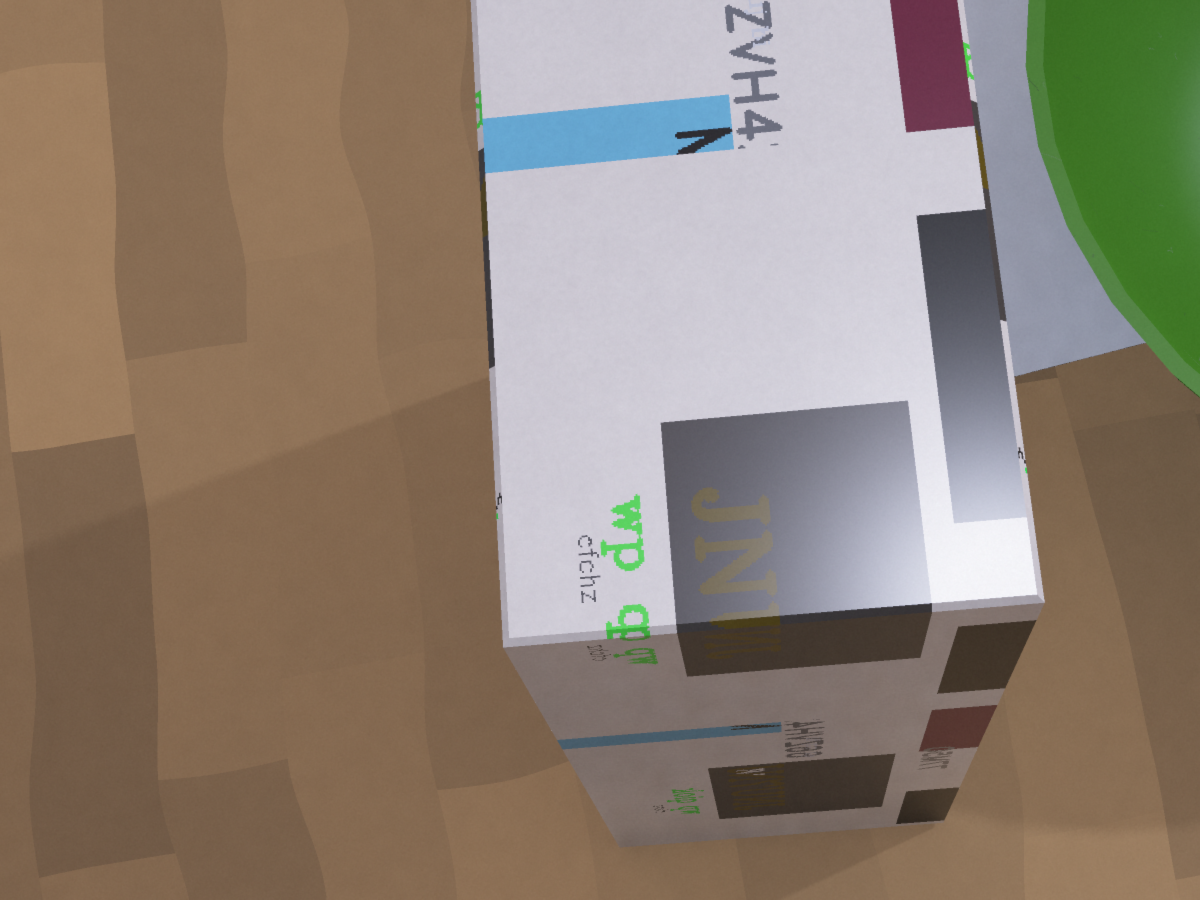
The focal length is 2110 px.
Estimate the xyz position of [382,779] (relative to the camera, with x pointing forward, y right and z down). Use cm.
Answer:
(39.1, -4.0, 6.1)

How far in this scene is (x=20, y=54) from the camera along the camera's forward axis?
0.447 m

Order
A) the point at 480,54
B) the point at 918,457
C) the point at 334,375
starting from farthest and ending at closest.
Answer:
the point at 334,375 > the point at 480,54 > the point at 918,457

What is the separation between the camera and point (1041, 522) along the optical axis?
15.58 inches

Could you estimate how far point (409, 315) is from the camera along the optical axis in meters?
0.420

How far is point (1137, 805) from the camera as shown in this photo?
378mm

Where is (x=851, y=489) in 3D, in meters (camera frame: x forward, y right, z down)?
(0.231, 0.028, 0.004)

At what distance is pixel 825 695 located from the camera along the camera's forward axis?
0.870 ft

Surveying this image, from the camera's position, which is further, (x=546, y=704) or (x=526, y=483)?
(x=546, y=704)

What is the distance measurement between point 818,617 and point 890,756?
8.9cm

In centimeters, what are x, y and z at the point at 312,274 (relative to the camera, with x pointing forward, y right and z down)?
(42.5, -5.8, -3.5)

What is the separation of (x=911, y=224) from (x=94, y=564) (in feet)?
0.726

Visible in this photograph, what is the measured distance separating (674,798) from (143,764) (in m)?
0.116

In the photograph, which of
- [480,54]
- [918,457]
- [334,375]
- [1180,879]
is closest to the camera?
[918,457]

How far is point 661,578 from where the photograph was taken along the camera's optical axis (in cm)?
23.0

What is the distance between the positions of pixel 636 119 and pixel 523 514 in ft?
0.163

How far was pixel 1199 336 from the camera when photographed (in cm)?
37.9

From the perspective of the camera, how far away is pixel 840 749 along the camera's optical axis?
30.2cm

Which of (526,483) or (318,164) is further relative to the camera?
(318,164)

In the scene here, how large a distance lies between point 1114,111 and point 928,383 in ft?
0.591

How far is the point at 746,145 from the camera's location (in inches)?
9.64

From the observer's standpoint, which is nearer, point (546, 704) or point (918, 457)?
point (918, 457)

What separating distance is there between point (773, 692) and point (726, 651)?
2.5 cm
